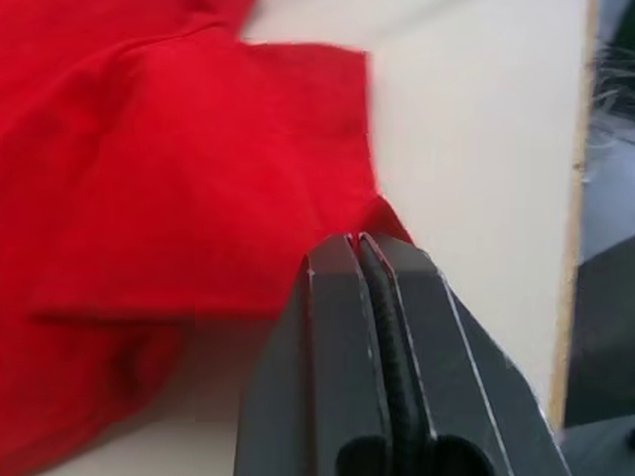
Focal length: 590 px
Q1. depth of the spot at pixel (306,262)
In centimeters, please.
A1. ~8.1 centimetres

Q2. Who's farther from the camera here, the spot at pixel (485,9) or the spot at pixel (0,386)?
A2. the spot at pixel (485,9)

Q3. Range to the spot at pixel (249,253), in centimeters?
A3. ~10.4 centimetres

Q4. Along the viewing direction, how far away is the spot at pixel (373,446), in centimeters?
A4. ~5.9 centimetres

